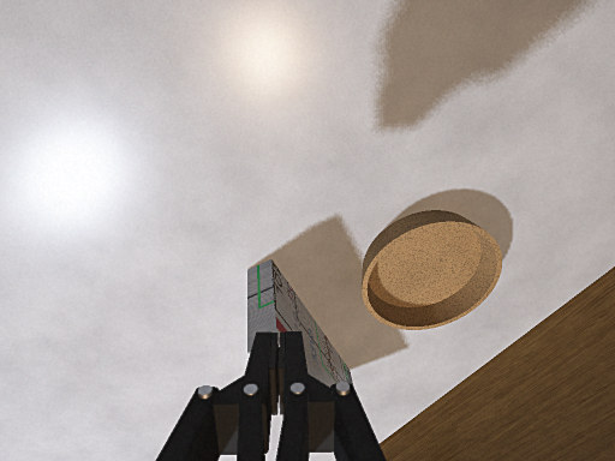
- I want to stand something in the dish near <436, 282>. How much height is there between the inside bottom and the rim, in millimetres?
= 16
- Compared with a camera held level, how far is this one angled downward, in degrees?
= 54
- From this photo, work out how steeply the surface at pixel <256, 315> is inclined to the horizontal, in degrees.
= 90
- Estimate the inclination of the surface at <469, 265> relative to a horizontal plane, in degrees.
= 0
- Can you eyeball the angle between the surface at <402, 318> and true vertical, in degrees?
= 14
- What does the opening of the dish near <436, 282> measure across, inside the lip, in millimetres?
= 91
